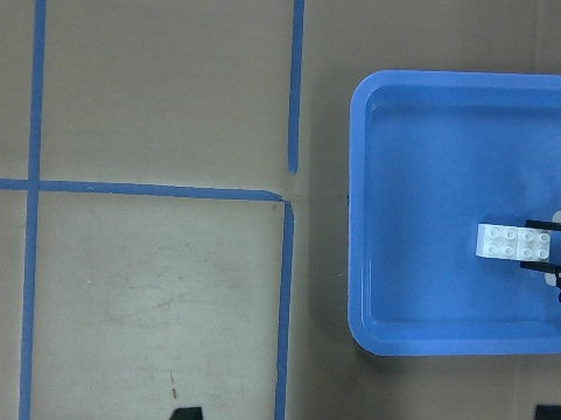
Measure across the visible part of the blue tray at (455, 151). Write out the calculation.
True size ≈ 26.4 cm
Edges: (518, 353), (520, 75)
Apparent size = √((520 - 518)² + (353 - 75)²) = 278 px
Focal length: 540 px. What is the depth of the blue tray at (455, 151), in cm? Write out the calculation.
Depth = focal length × true size / apparent size = 540 × 26.4 / 278 = 51.3 cm
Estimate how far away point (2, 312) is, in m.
0.51
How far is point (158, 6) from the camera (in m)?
0.51
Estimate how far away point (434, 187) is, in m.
0.54
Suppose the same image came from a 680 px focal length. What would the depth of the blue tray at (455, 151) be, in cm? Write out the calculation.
Depth = focal length × true size / apparent size = 680 × 26.4 / 278 = 64.6 cm
